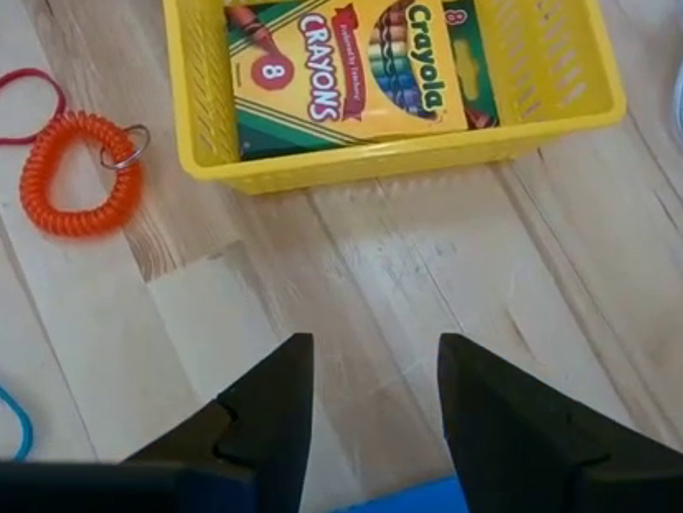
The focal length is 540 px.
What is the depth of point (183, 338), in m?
0.22
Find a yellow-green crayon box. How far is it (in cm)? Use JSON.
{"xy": [342, 60], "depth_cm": 23.0}
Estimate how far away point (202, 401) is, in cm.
21.4
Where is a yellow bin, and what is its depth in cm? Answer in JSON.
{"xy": [550, 56], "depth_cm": 21.2}
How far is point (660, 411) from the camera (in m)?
0.22
